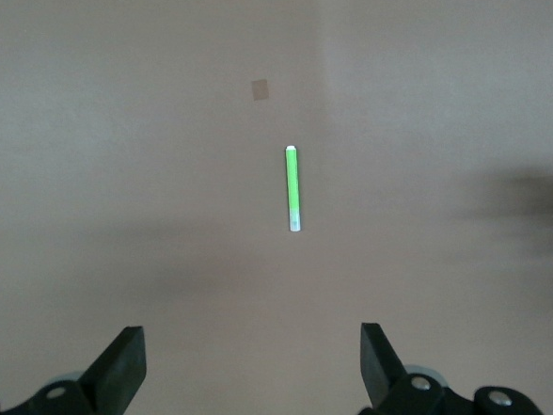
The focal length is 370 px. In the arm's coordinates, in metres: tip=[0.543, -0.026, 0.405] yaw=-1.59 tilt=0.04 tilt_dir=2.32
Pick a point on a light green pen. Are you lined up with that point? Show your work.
Light green pen: at (290, 151)
Going straight down, the gripper lands at: (279, 202)
Offset right in the picture: about 0.017 m
Offset up in the picture: about 0.078 m
Picture right, in the arm's axes = (cos(yaw), sin(yaw)) = (cos(-1.59), sin(-1.59)) = (-0.019, -1.000)
Picture up, in the arm's axes = (-sin(yaw), cos(yaw)) = (1.000, -0.019)
Move = offset right * picture right + offset up * picture up = 0.017 * (-0.019, -1.000) + 0.078 * (1.000, -0.019) = (0.078, -0.018) m
New position = tip + move = (0.543, -0.026) + (0.078, -0.018) = (0.621, -0.044) m
Length of the move = sqrt(0.078^2 + (-0.018)^2) = 0.080 m
Lined up (within 0.02 m)? 0.080 >= 0.02, so no
